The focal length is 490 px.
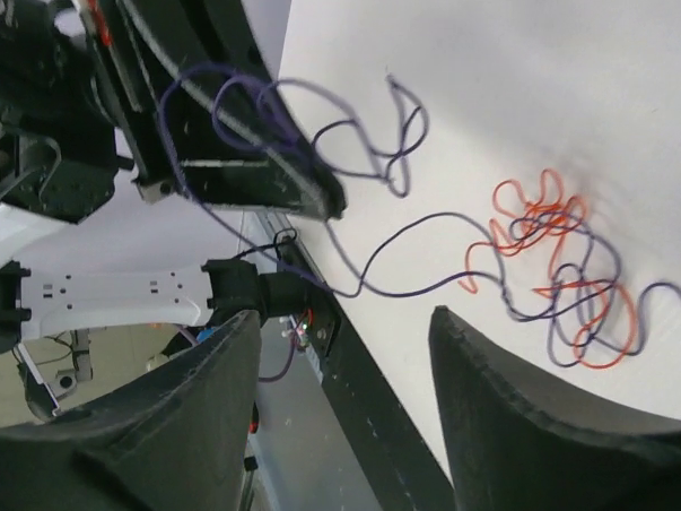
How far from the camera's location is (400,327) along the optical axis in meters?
0.487

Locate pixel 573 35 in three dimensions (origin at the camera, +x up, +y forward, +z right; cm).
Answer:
(13.8, 30.2, 14.6)

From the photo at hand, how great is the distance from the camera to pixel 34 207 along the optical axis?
1.078 ft

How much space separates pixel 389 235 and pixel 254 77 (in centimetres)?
29.8

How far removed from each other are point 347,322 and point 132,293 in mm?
251

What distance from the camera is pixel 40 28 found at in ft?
0.830

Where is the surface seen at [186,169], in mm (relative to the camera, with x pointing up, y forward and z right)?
(42, 239, -75)

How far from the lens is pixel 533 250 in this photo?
337 millimetres

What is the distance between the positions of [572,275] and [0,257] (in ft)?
1.360

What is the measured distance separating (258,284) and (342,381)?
6.69 inches

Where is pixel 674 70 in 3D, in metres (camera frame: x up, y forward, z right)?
(0.097, 0.250, 0.175)

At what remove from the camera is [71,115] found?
0.294 m

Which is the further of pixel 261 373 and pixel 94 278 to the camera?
pixel 261 373

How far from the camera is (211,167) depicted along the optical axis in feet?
0.794

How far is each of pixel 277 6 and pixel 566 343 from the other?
65.4 centimetres

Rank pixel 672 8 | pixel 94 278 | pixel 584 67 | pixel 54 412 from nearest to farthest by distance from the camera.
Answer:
pixel 672 8
pixel 584 67
pixel 94 278
pixel 54 412

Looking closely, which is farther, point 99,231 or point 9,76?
point 99,231

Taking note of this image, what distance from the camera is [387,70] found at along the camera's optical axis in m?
0.486

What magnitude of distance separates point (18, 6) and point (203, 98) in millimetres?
124

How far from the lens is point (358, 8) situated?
0.532 m

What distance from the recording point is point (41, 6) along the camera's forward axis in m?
0.251

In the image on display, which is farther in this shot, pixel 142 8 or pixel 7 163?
pixel 7 163

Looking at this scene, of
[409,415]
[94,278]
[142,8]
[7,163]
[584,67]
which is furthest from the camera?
[94,278]
